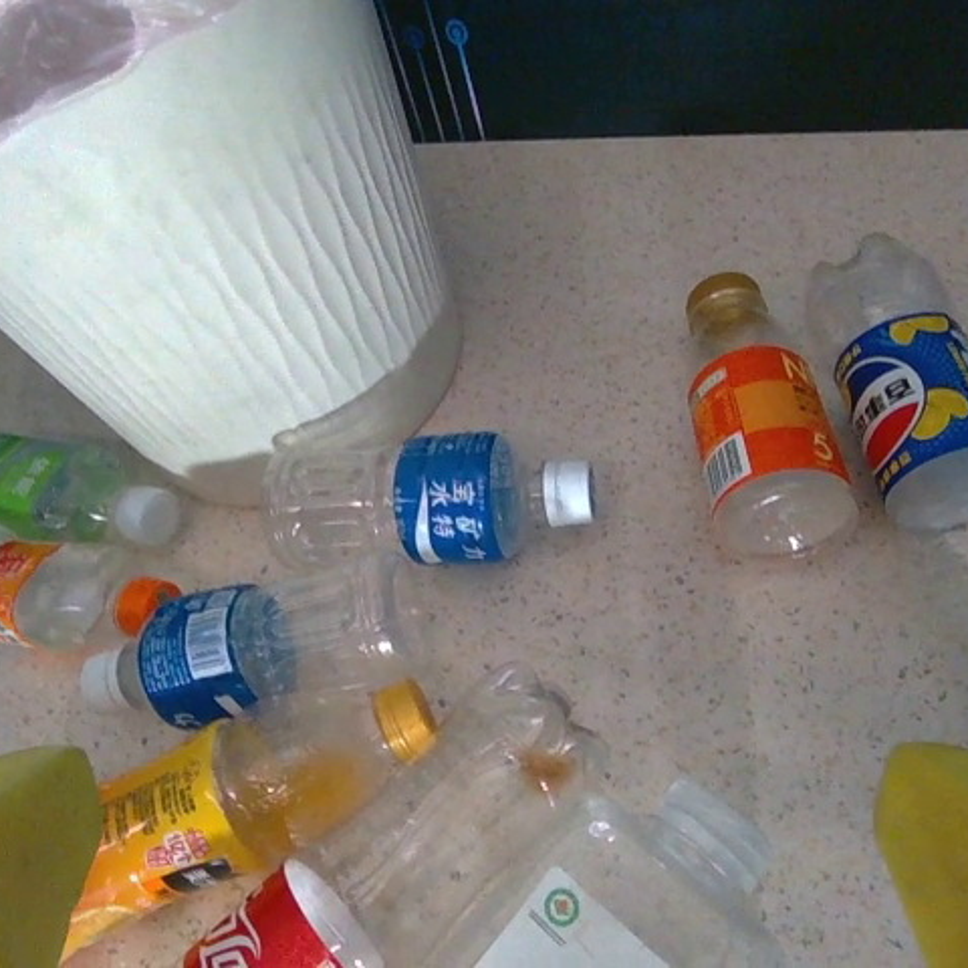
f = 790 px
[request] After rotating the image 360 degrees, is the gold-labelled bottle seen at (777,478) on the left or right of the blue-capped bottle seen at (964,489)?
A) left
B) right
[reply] A
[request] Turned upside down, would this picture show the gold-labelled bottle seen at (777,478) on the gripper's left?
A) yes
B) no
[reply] A
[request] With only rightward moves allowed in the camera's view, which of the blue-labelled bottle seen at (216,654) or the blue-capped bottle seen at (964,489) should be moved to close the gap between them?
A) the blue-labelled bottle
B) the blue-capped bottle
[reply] A
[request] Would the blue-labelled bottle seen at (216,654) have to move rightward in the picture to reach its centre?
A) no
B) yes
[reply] B
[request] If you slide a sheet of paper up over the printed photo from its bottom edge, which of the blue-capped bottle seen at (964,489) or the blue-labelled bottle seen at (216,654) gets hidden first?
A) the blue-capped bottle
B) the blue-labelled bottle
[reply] B
